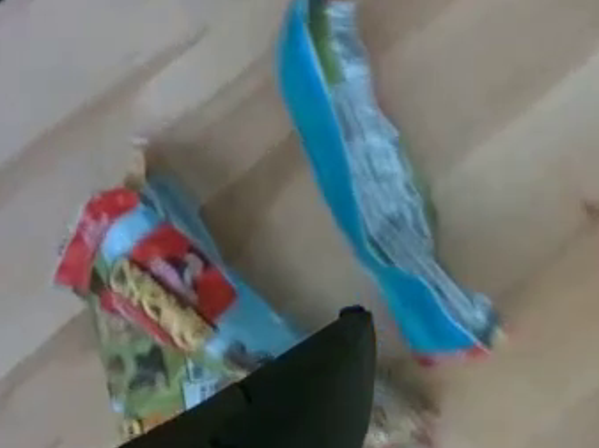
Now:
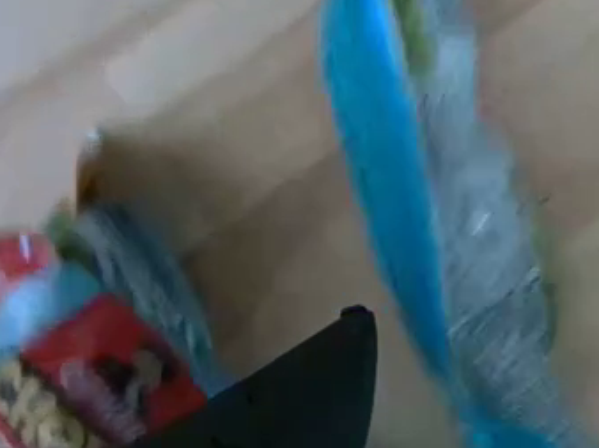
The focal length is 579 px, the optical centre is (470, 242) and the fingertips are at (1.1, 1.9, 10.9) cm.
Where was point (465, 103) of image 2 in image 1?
[363, 101]
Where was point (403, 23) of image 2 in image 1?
[320, 54]
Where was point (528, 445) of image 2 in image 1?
[423, 296]
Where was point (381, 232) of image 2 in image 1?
[324, 178]
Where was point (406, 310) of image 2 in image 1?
[340, 221]
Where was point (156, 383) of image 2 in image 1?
[200, 272]
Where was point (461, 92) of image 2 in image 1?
[360, 94]
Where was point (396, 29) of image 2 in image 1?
[316, 57]
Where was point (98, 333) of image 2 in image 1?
[167, 244]
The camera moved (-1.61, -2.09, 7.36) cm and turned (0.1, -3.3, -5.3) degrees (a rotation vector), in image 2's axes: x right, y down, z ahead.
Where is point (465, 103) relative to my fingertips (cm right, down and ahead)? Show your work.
In image 1: (363, 101)
Lens distortion: small
Corrected for the turn = (363, 101) rotated by (-0.1, 3.3, 5.3) degrees = (410, 96)
Shift in x = 410 - 465 = -55 px
Pixels from centre = 410 - 470 = -60 px
Depth = (focal length · move right - pixels from centre · move ahead) / shift = (579 · (-1.61) - (-60) · 7.36) / (-55) = (-932.19 - (-441.6)) / (-55) = -490.59 / (-55) = 8.9 cm
Right of the camera = (x - centre x) · depth / focal length = (465 - 470) · 8.9 / 579 = -0.1 cm
Down from the camera = (y - centre y) · depth / focal length = (103 - 242) · 8.9 / 579 = -2.1 cm
From the fingertips = (right, down, depth) - fingertips = (-0.1, -2.1, 8.9) - (1.1, 1.9, 10.9) = (-1.2, -4.0, -2.0) cm
Is that point where the fingertips would close? no
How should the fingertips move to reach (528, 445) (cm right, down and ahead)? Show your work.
In image 1: (423, 296)
Lens distortion: small
Corrected for the turn = (423, 296) rotated by (-0.1, 3.3, 5.3) degrees = (452, 294)
Shift in y = 294 - 445 = -151 px
Pixels from centre = 294 - 242 = 52 px
Depth = (focal length · move down - pixels from centre · move ahead) / shift = (579 · (-2.09) - 52 · 7.36) / (-151) = (-1210.11 - 382.72) / (-151) = -1592.83 / (-151) = 10.5 cm
Right of the camera = (x - centre x) · depth / focal length = (528 - 470) · 10.5 / 579 = 1.1 cm
Down from the camera = (y - centre y) · depth / focal length = (445 - 242) · 10.5 / 579 = 3.7 cm
From the fingertips = (right, down, depth) - fingertips = (1.1, 3.7, 10.5) - (1.1, 1.9, 10.9) = (0.0, 1.8, -0.4) cm
Is that point where the fingertips would close? maybe
